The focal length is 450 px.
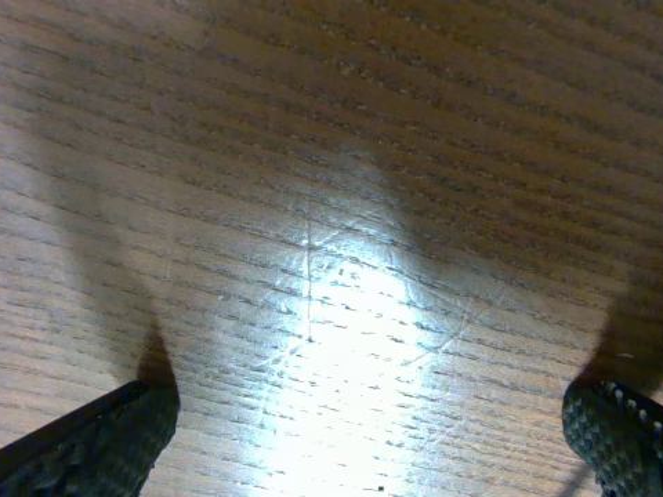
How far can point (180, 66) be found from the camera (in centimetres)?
6.7

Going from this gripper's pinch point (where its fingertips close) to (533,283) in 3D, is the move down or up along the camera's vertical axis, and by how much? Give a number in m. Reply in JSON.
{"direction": "up", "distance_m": 0.028}

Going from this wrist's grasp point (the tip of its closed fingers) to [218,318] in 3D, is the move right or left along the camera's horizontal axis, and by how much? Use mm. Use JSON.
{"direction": "left", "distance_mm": 29}

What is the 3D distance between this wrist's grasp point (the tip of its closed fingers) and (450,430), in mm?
19

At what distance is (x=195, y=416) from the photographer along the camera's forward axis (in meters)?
0.100

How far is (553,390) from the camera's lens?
0.089 metres

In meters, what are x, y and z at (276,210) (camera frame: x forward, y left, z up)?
(0.076, 0.009, 0.006)

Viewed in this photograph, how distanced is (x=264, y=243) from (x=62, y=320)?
44 mm

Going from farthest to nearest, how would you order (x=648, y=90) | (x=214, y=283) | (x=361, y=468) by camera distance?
(x=361, y=468)
(x=214, y=283)
(x=648, y=90)

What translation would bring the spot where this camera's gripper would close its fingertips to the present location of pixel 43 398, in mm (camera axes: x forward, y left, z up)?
(6, 69, 2)

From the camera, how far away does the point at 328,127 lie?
2.69 inches

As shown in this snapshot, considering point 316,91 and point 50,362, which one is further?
point 50,362

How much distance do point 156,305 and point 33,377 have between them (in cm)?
3.5

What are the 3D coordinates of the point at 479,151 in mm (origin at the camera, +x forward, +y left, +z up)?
(67, -23, 15)

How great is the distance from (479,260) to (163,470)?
8.9cm

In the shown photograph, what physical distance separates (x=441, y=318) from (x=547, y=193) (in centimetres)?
2.9

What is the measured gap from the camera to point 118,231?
0.080 m

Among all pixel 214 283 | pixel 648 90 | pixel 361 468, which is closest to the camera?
pixel 648 90

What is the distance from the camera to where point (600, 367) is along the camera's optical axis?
0.085m

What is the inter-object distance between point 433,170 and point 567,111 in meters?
0.022

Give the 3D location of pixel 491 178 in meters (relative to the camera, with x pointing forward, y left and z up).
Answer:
(0.069, -0.025, 0.011)

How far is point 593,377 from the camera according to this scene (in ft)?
0.283

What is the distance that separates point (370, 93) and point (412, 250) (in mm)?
27

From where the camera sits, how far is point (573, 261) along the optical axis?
75mm

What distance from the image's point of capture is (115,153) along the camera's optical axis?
0.074m

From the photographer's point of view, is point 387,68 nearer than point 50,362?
Yes

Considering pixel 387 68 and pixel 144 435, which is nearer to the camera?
pixel 387 68
